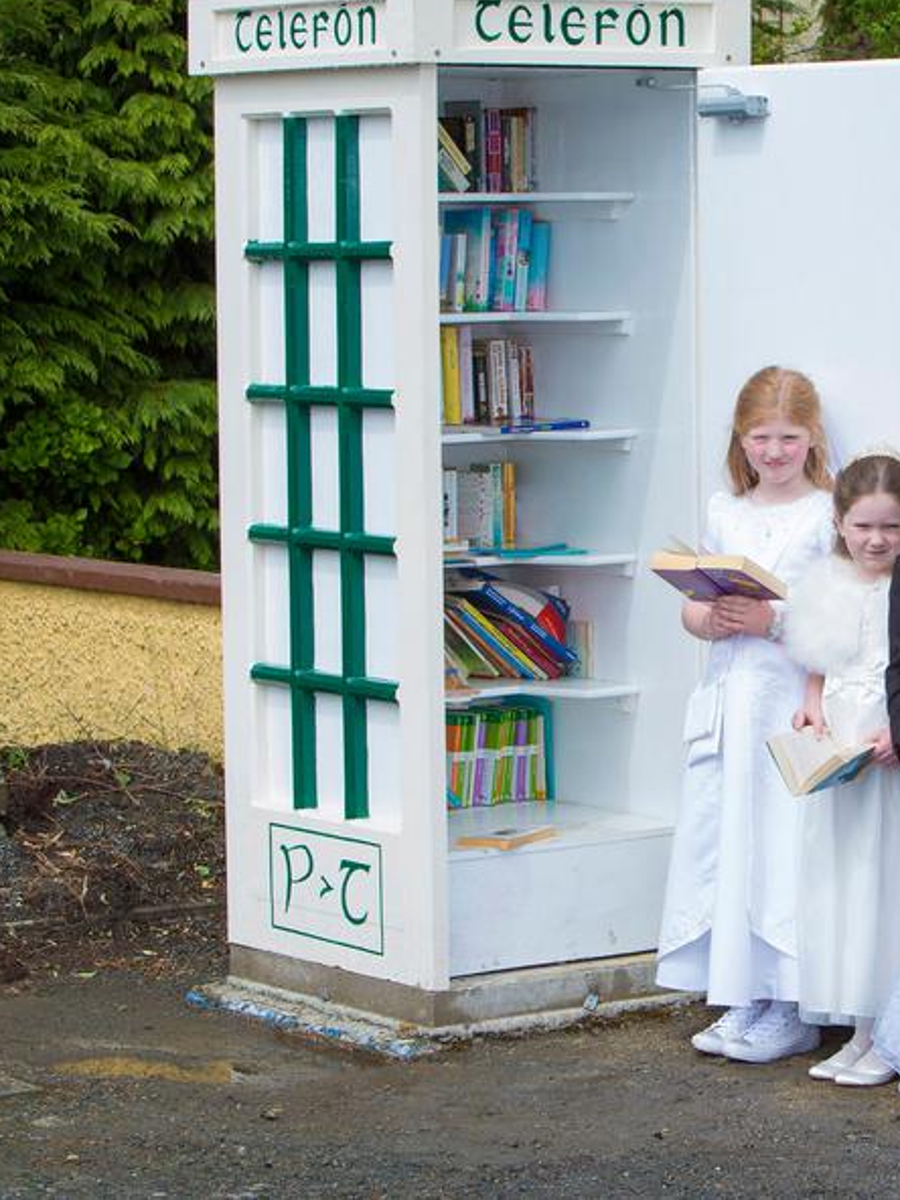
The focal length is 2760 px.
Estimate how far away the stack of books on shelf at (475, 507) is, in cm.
765.2
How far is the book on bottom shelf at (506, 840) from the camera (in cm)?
737.7
